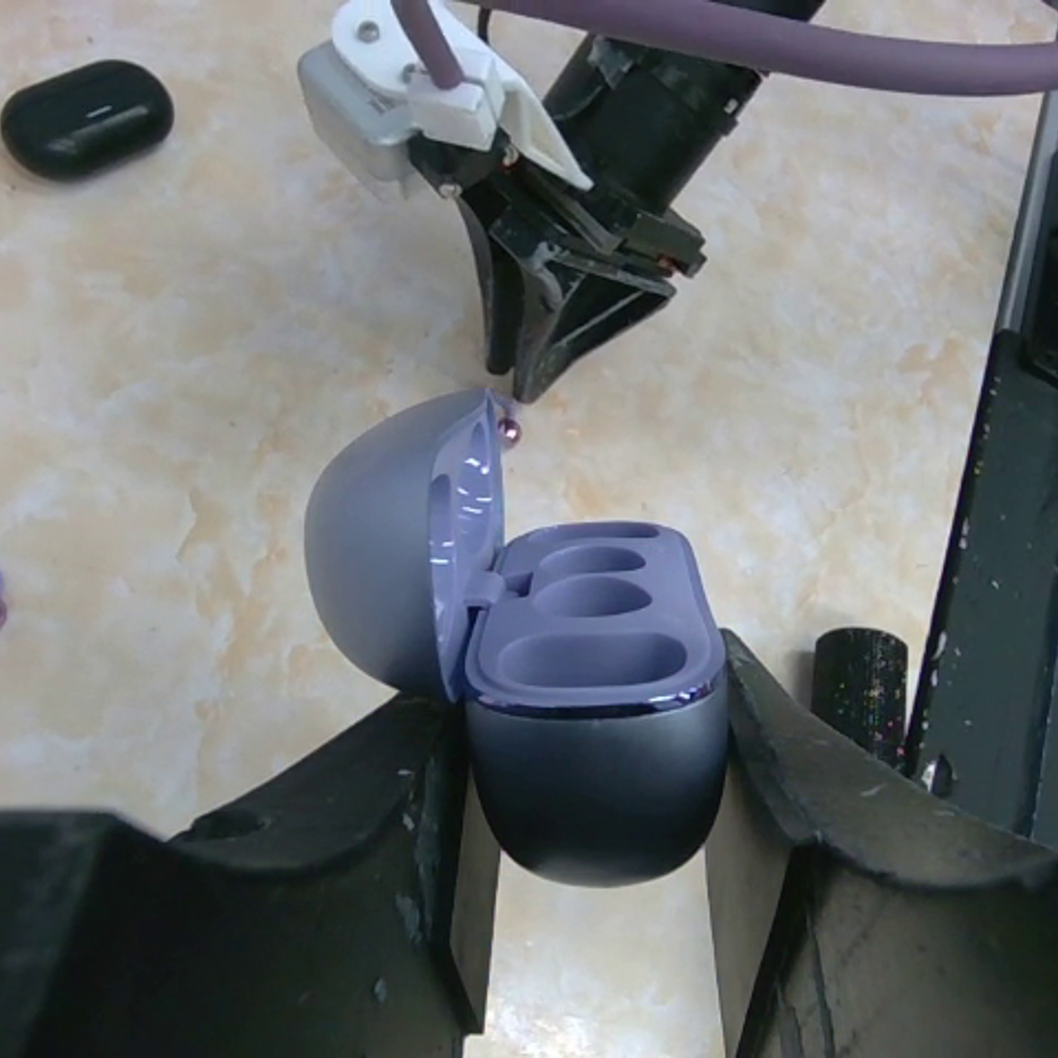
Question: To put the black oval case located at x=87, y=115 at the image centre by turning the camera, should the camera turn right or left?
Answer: Left.

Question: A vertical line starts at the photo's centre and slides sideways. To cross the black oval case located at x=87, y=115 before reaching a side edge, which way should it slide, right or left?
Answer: Left.

